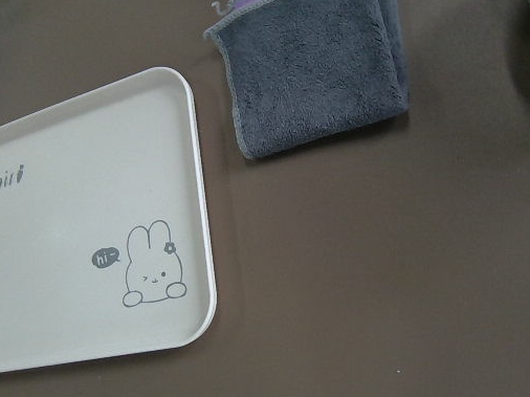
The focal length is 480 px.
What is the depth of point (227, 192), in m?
0.367
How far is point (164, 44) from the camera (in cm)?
40.7
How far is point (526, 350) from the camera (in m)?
0.280
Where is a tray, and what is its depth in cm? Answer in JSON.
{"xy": [88, 257], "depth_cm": 40.7}
